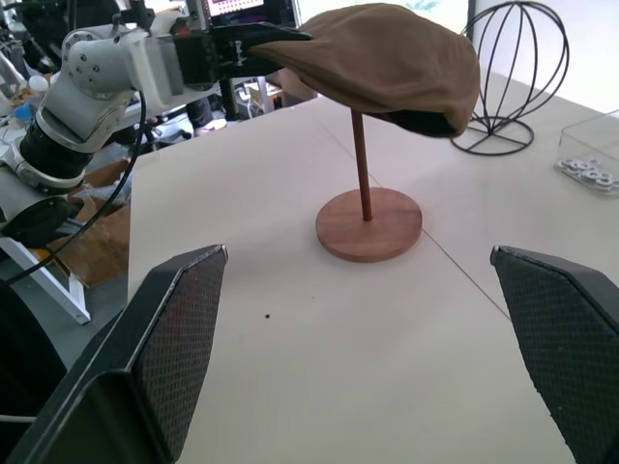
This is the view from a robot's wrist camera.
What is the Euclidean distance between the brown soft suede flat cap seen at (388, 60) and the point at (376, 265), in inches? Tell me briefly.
Roughly 9 inches.
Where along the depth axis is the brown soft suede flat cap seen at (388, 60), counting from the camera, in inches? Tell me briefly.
13 inches or so.
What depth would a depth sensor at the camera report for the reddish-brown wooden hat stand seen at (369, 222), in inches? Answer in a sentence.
The reddish-brown wooden hat stand seen at (369, 222) sits about 20 inches away.
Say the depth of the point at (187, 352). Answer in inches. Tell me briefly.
3 inches or so.
